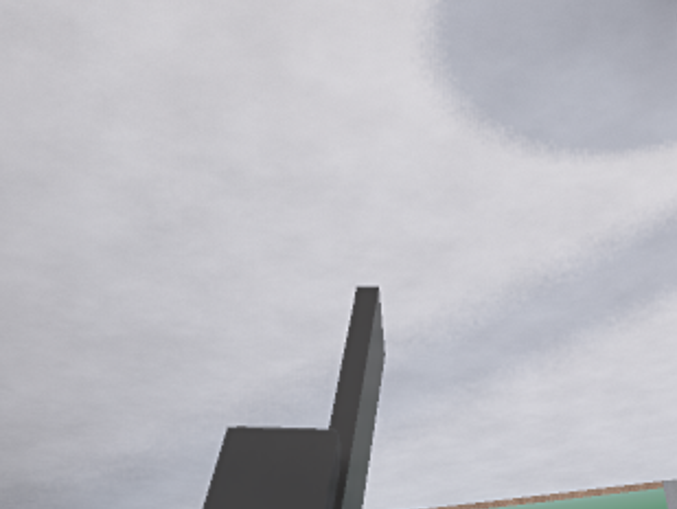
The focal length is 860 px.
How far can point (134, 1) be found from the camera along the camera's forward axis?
39.2cm

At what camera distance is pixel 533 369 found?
73.9 centimetres

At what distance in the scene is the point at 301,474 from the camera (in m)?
0.10

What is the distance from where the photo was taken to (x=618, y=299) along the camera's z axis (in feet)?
2.07

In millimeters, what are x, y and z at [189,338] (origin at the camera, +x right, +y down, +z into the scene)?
(-108, 64, 672)

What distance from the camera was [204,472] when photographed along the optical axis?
945 mm

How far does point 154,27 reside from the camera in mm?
405

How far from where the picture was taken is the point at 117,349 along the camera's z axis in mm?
686

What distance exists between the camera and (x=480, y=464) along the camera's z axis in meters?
0.96

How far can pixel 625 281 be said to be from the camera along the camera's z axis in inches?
23.91
